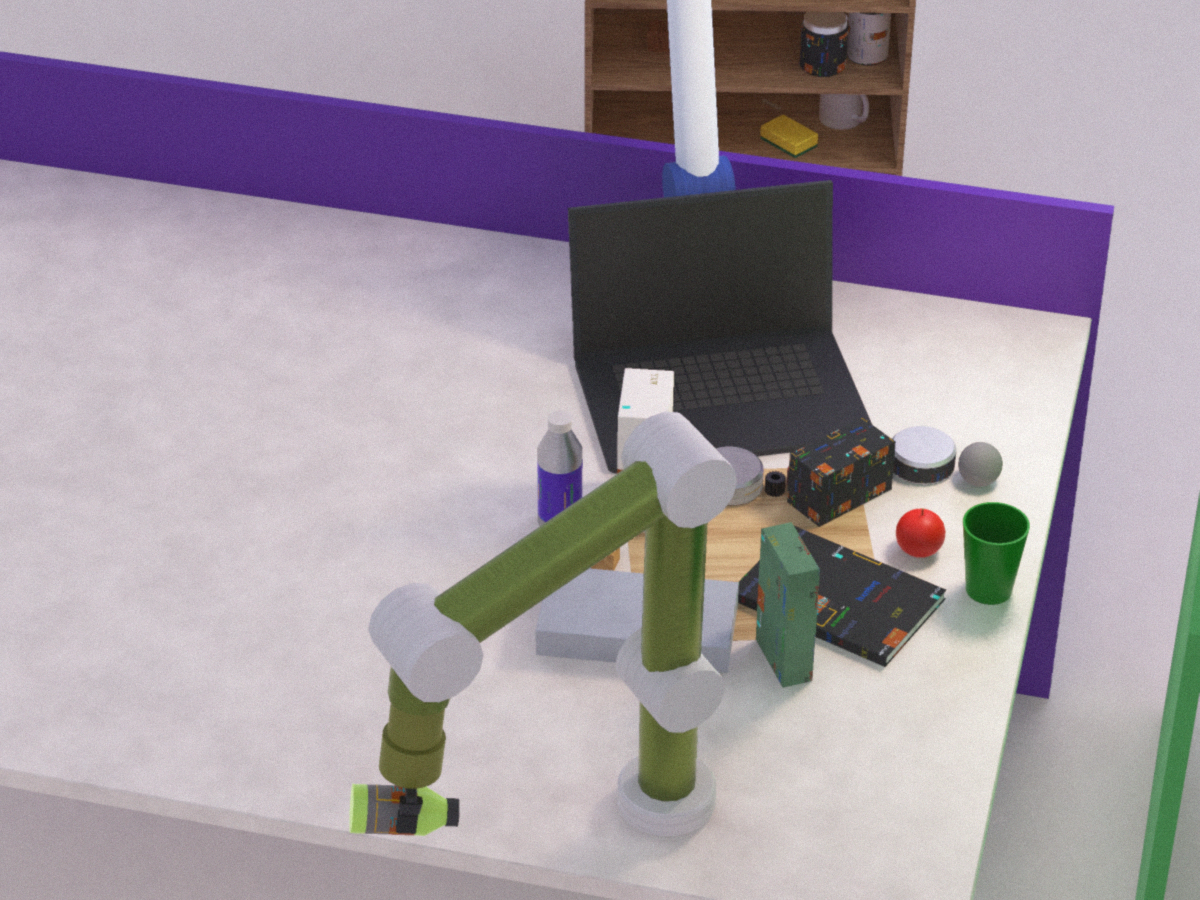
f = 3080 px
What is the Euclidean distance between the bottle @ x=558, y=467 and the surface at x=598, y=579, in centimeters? 16 cm.
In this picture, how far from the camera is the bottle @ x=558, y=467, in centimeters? 377 cm.
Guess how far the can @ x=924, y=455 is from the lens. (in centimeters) 391 cm.
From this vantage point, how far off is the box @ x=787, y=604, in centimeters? 354 cm.
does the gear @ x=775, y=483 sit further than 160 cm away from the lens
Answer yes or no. Yes.
